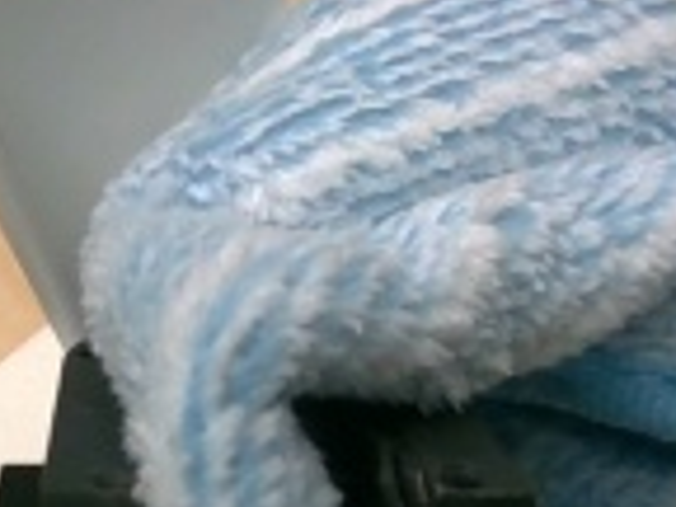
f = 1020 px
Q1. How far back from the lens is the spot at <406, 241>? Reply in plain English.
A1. The depth is 8.1 centimetres.

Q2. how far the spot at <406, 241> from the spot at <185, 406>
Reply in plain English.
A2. 2.2 centimetres

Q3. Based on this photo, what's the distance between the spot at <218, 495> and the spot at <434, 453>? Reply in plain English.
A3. Close to 1.8 centimetres.

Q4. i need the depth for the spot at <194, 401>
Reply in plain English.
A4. Around 7.3 centimetres.

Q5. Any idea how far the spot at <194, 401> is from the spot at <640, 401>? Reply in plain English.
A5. Around 4.4 centimetres, point to point.

